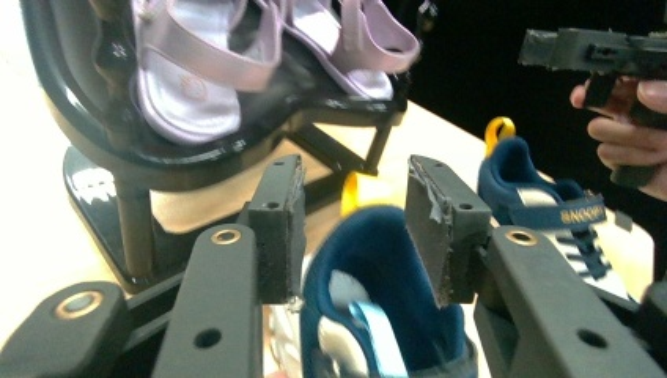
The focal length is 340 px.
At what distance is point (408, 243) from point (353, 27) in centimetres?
16.5

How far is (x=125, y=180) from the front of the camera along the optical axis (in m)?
0.167

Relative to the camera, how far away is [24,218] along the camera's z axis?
0.241 m

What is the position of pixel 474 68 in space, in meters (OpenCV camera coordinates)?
(0.451, -0.387, 1.091)

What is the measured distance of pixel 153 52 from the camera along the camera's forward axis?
16.2 centimetres

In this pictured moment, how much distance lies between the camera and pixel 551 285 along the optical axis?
0.195 feet

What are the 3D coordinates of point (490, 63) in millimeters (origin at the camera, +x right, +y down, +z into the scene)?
(488, -391, 1060)

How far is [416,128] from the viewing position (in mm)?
549

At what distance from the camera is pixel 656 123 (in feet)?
0.812

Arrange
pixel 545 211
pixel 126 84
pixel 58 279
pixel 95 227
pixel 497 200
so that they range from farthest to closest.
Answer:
pixel 497 200 > pixel 545 211 > pixel 95 227 > pixel 58 279 > pixel 126 84

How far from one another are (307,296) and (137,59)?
13.0 centimetres

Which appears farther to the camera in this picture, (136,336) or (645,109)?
(645,109)

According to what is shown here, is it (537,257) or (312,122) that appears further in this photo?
(312,122)

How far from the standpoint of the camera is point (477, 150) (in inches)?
21.37

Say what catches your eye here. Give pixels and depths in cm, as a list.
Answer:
- navy heel collar (378, 276): 18.3 cm

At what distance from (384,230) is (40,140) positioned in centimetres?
32.7

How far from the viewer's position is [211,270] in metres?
0.063

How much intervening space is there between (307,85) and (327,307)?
0.577 feet
